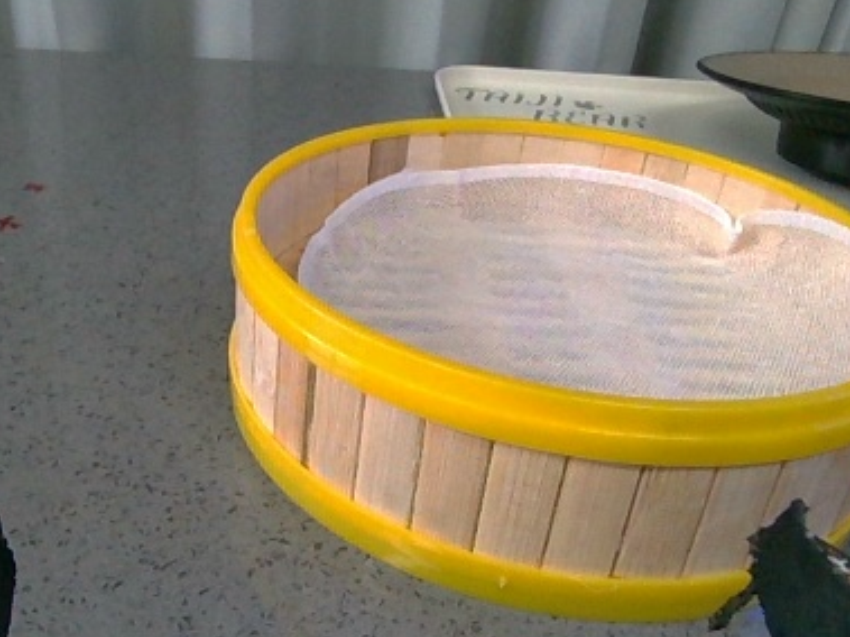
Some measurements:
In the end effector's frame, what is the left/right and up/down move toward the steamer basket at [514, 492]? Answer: right by 4.4 centimetres / down by 6.6 centimetres
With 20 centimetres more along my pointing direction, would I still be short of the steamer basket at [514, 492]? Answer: nope
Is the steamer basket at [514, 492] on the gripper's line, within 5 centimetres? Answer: nope
